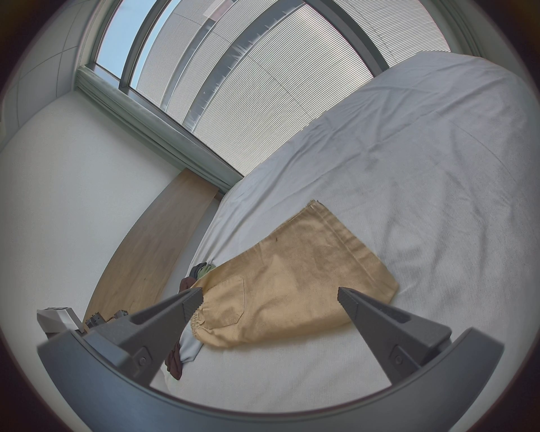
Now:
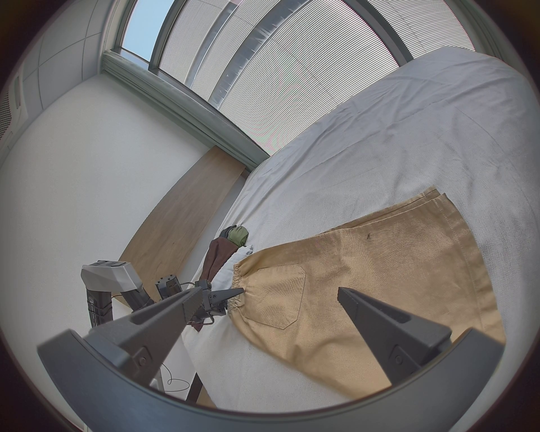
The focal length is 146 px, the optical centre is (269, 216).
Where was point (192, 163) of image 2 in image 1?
[161, 188]
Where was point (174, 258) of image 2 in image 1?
[147, 295]
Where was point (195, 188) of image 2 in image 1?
[165, 217]
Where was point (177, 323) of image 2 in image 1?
on the gripper
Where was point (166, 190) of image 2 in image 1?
[135, 219]
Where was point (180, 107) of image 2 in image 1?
[149, 128]
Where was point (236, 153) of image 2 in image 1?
[208, 176]
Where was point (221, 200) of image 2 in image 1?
[193, 228]
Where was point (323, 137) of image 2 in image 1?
[295, 160]
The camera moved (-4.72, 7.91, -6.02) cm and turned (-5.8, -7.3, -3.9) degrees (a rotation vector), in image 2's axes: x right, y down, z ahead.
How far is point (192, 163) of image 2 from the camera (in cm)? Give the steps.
In image 1: (161, 188)
Lens distortion: too large to triangulate
Depth ≈ 119.3 cm
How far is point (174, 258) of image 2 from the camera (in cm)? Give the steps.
In image 1: (147, 295)
Lens distortion: too large to triangulate
Depth ≈ 84.1 cm
